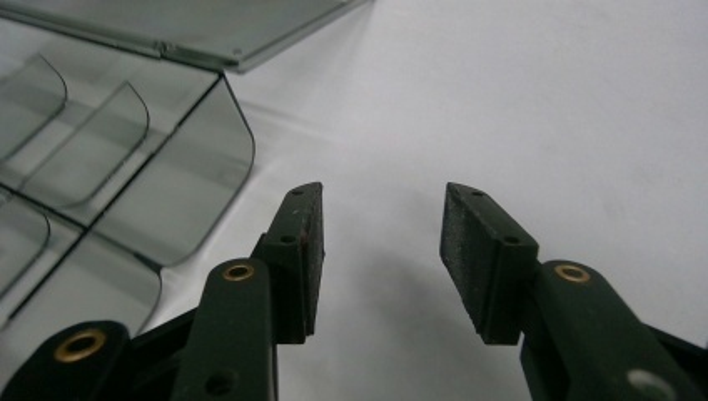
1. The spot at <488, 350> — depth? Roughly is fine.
About 110 millimeters.
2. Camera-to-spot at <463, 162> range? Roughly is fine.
About 144 millimeters.
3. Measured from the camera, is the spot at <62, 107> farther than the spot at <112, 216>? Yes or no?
Yes.
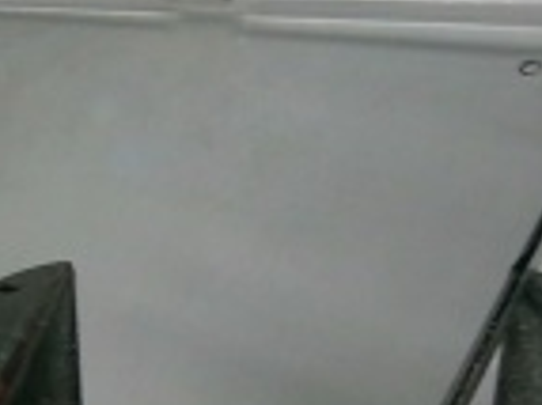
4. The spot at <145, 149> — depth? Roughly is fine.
About 168 millimeters.
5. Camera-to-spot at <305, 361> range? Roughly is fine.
About 117 millimeters.
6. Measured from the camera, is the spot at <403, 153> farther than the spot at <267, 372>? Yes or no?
Yes.
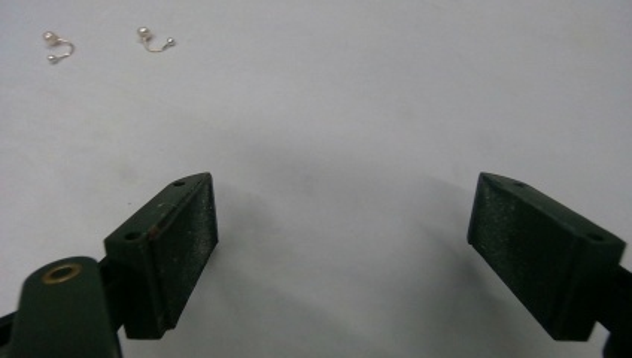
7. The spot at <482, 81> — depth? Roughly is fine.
About 148 millimeters.
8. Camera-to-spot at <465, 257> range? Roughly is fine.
About 106 millimeters.
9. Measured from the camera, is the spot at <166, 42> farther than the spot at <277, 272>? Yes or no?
Yes.
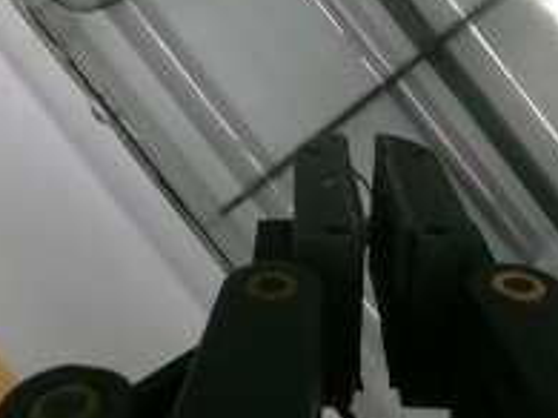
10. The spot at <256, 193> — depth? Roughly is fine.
About 161 millimeters.
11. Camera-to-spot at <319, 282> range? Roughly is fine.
About 73 millimeters.
